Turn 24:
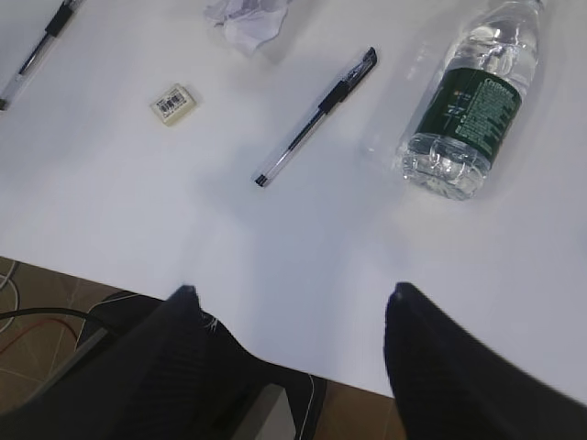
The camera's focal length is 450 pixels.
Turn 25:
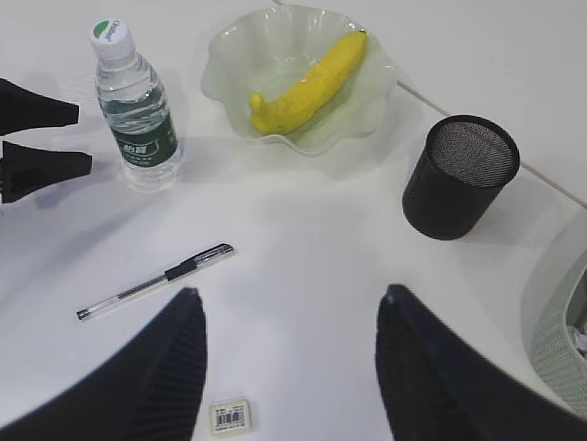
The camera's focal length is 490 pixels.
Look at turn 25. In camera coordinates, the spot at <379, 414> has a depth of 428 mm.
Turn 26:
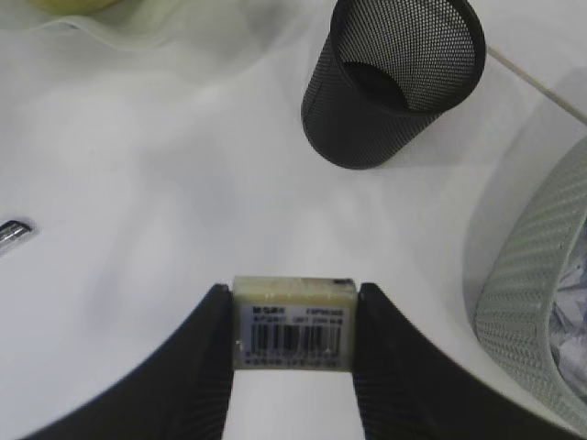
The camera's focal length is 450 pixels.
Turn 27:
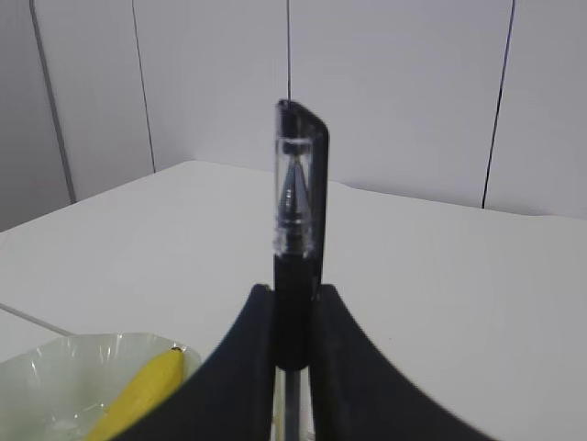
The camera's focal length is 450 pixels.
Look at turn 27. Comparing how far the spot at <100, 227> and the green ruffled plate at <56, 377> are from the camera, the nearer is the green ruffled plate at <56, 377>.
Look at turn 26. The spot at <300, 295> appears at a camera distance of 112 mm.
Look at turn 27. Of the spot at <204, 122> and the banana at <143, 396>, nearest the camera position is the banana at <143, 396>.
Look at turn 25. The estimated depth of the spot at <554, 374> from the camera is 419 mm.
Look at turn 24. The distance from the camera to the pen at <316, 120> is 380 mm.
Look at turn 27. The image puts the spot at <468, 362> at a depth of 445 mm.
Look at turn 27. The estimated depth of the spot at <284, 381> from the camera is 114 mm.
